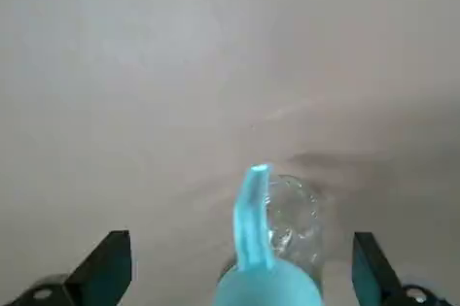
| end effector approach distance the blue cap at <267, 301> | 1.1in |
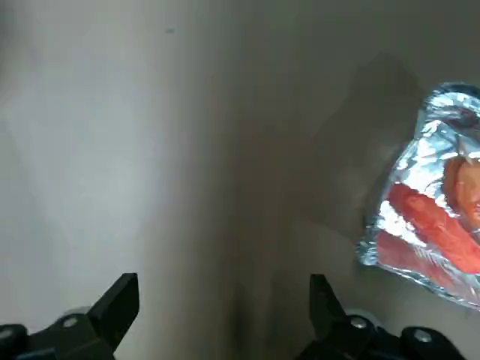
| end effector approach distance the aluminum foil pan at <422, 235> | 5.0in |
